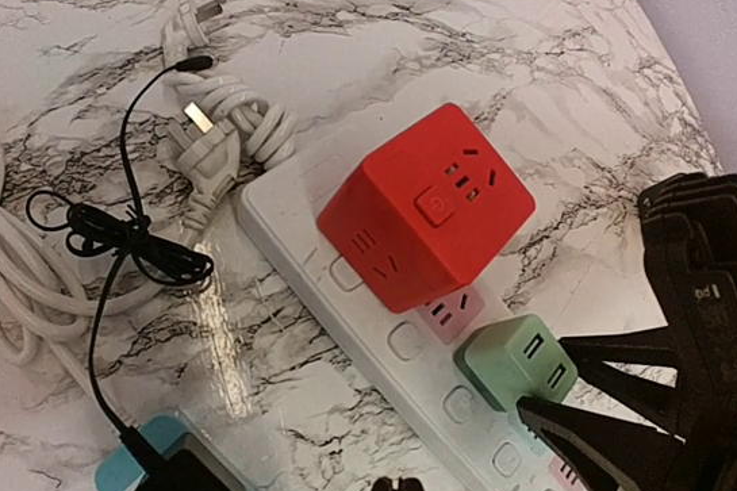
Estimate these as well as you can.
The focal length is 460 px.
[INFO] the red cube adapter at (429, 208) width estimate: 80 millimeters
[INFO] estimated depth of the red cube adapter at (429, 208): 160 millimeters
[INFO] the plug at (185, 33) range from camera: 217 millimeters
